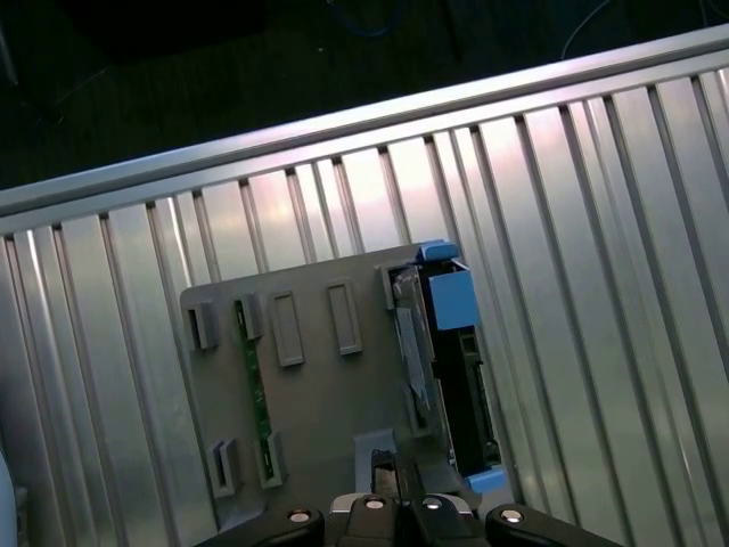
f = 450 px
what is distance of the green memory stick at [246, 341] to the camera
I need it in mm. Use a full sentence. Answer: The green memory stick at [246, 341] sits 341 millimetres from the camera.
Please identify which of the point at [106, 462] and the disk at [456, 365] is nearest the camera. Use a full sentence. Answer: The point at [106, 462] and the disk at [456, 365] differ in depth, and the closer of them is the disk at [456, 365].
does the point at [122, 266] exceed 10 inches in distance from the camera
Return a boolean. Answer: True
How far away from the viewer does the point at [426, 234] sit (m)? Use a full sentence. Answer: The point at [426, 234] sits 0.374 metres from the camera.
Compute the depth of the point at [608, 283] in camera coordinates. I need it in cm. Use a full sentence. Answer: Seen from the camera, the point at [608, 283] lies at a depth of 37.3 centimetres.
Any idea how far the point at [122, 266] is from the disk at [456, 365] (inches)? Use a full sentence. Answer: The distance separating the point at [122, 266] and the disk at [456, 365] is roughly 11.4 inches.
